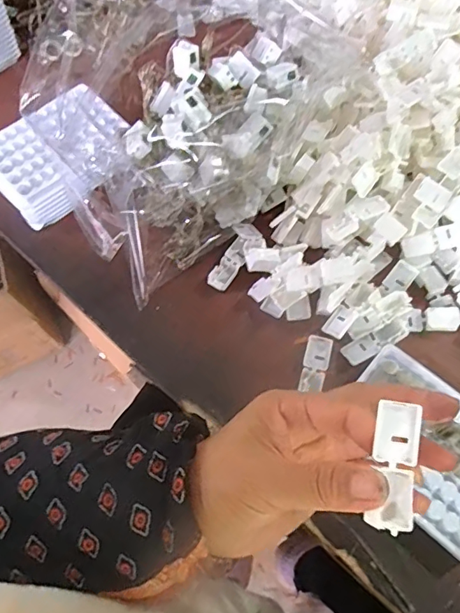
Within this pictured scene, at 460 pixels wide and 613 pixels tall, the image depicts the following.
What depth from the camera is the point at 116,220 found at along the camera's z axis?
1.261ft

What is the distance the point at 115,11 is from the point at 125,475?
1.707ft

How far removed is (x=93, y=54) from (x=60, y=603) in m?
0.546

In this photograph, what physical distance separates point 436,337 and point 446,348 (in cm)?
1.2

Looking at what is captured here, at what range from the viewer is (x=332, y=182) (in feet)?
1.348

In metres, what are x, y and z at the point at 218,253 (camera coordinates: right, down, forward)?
(-0.010, -0.048, 0.430)

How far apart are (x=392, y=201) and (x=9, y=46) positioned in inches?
18.02

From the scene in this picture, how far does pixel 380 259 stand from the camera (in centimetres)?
42.1

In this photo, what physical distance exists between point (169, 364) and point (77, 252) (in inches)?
5.60

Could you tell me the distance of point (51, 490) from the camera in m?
0.261

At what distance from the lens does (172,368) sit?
40.4 centimetres

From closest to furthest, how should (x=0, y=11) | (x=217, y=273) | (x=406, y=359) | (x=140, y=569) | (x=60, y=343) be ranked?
(x=140, y=569)
(x=406, y=359)
(x=217, y=273)
(x=0, y=11)
(x=60, y=343)

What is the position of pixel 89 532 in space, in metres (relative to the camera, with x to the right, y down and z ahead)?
(-0.072, 0.115, 0.251)

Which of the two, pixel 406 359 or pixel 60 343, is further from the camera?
pixel 60 343

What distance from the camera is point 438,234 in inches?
15.75

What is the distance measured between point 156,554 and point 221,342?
19.1cm

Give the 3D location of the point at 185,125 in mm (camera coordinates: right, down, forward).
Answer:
(-36, -146, 384)

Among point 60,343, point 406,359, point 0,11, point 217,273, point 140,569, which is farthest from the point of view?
point 60,343

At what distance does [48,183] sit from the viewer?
0.433 meters

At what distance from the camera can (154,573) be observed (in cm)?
24.6

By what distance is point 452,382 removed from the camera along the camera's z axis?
0.384 metres

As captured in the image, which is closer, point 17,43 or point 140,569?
point 140,569

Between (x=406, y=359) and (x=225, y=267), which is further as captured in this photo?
(x=225, y=267)
